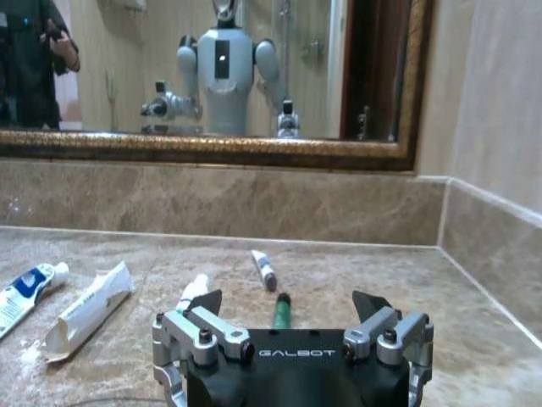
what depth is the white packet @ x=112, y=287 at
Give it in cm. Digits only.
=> 41
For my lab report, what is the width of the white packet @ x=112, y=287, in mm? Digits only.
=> 46
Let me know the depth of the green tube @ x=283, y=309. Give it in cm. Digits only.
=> 40
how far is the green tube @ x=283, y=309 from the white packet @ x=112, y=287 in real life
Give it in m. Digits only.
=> 0.26
